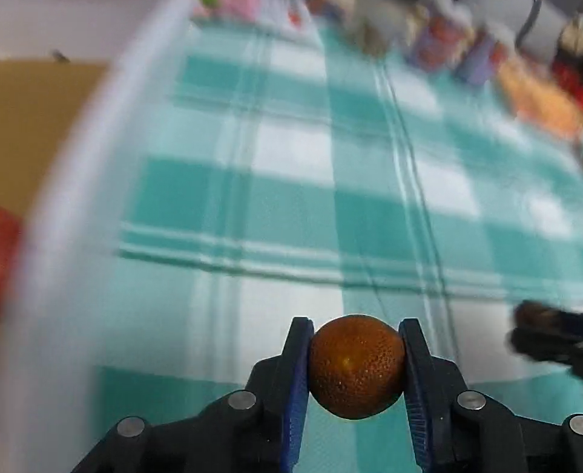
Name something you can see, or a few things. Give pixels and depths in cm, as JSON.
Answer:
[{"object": "white-walled box", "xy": [55, 196], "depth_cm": 14.7}, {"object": "green checked cloth", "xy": [298, 172], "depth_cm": 33.5}]

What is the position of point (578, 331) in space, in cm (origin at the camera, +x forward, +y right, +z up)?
(20.0, 19.8, -6.9)

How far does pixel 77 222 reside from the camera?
0.15 meters

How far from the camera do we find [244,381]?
0.22 m

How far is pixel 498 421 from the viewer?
0.06 metres

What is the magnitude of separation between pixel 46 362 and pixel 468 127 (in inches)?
21.22

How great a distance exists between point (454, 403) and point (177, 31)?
32.5 cm

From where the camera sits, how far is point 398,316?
27.5cm

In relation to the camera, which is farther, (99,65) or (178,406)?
(99,65)

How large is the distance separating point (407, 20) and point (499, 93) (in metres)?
0.25

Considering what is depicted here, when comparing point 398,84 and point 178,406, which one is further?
point 398,84

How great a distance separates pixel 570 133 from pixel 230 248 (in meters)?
0.69

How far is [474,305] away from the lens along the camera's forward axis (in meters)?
0.30

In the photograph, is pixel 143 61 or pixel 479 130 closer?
pixel 143 61

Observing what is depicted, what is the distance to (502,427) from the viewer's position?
0.06 m

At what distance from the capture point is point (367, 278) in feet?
0.95

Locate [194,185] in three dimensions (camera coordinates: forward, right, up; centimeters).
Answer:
(29.9, -8.0, 4.1)

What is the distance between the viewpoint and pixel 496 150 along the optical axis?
0.46 m
